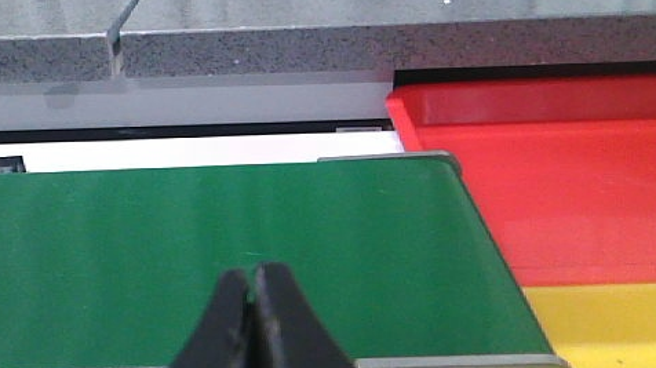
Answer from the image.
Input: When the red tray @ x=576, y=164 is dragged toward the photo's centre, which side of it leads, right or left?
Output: left
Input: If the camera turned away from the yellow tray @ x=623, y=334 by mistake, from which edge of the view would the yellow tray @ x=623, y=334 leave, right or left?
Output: right
